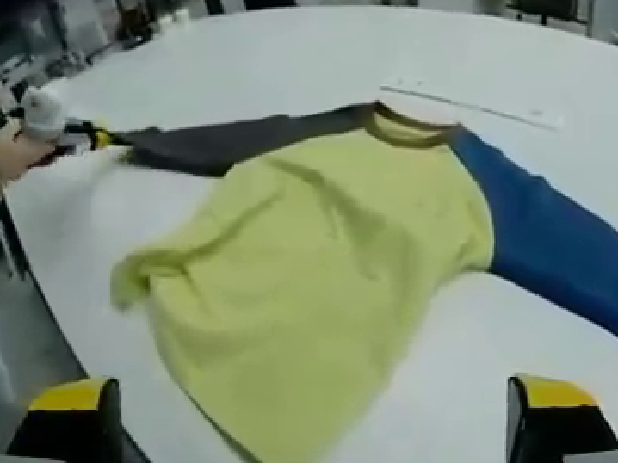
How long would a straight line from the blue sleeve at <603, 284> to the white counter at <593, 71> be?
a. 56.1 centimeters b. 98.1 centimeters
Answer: a.
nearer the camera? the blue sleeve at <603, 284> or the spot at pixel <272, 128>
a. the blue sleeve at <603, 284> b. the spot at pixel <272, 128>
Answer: a.
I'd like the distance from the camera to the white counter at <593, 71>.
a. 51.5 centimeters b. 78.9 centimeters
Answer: a.
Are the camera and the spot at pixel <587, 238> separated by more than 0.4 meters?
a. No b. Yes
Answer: a.
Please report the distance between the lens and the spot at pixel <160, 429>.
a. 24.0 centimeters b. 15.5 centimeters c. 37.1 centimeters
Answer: a.
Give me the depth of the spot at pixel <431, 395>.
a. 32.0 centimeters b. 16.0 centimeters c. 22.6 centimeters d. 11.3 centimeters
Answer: c.
